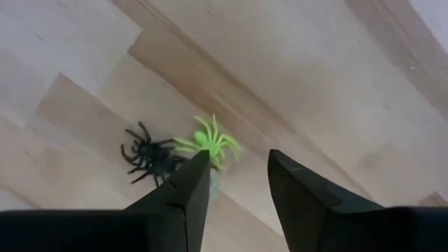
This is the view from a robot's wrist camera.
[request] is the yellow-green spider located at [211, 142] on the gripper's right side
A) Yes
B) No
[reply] B) No
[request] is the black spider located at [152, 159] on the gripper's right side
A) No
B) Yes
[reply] A) No
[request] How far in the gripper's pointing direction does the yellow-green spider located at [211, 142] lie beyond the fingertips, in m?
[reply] 0.016 m
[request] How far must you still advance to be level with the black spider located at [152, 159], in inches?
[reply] 0.6 in
